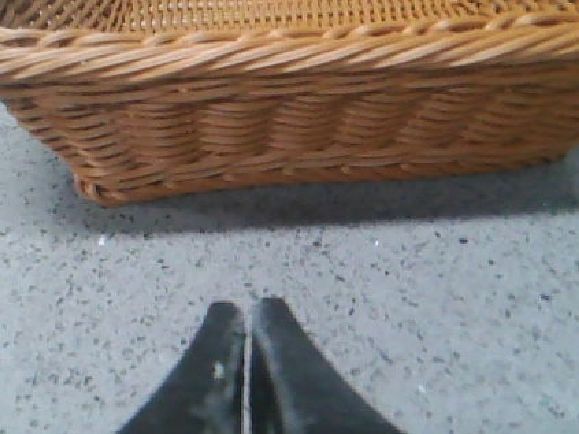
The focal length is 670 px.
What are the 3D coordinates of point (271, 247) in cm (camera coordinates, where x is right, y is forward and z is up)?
(-0.6, 21.5, -1.0)

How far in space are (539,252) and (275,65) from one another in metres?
0.10

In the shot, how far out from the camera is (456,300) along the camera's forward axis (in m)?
0.20

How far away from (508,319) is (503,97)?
0.06 meters

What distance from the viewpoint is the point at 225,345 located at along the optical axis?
0.09m

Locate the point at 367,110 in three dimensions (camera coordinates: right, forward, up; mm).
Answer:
(23, 203, 32)

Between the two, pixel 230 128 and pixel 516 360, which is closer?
pixel 516 360

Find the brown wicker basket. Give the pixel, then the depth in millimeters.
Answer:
(310, 93), 190 millimeters

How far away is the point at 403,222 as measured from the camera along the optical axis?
0.739ft

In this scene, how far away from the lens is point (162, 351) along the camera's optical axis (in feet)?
0.59

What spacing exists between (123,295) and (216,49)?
77 mm

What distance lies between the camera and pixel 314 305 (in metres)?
0.19

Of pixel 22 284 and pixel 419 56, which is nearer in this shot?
pixel 419 56

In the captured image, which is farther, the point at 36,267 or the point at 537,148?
the point at 537,148

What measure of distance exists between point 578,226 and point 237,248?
0.358 ft

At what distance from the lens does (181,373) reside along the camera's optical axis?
0.09 m

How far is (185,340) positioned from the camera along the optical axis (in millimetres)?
183

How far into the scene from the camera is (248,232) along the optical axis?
8.70 inches
